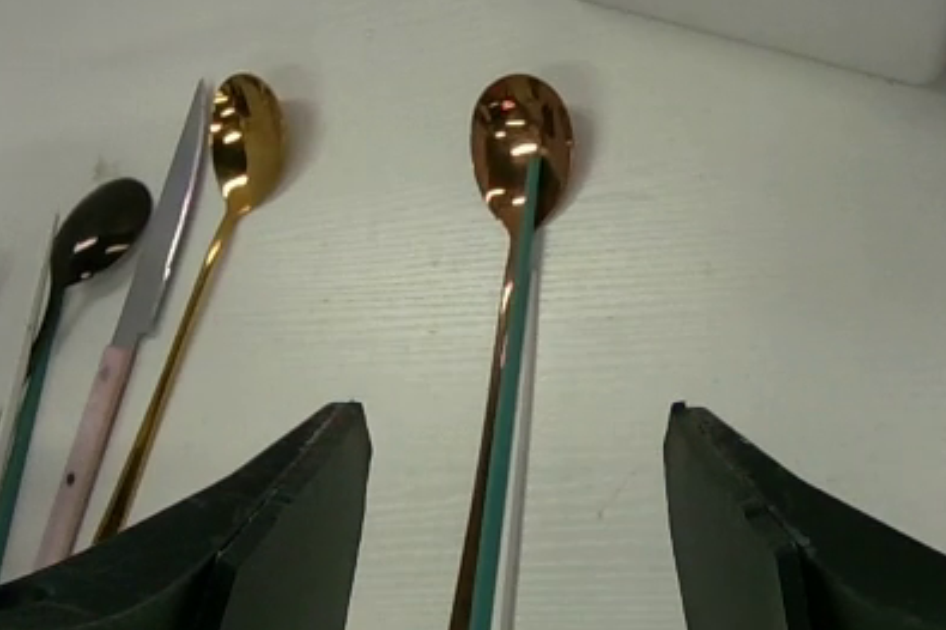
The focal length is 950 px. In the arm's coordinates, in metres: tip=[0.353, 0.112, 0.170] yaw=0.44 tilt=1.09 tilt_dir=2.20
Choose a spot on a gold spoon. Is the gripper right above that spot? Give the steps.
Gold spoon: pixel (245, 111)
Where the gripper would land: (703, 456)
Error right in the image ≈ -0.169 m
Error up in the image ≈ 0.135 m
Image right, in the arm's axes = (cos(yaw), sin(yaw)) = (cos(0.44), sin(0.44)) = (0.905, 0.426)
Image up, in the arm's axes = (-sin(yaw), cos(yaw)) = (-0.426, 0.905)
Move = error right · image right + error up · image up = -0.169 · (0.905, 0.426) + 0.135 · (-0.426, 0.905) = (-0.210, 0.050) m
New position = tip + move = (0.353, 0.112) + (-0.210, 0.050) = (0.143, 0.162) m
Length of the move = √((-0.210)² + 0.050²) = 0.216 m
Lined up (within 0.02 m)? 0.216 ≥ 0.02, so no
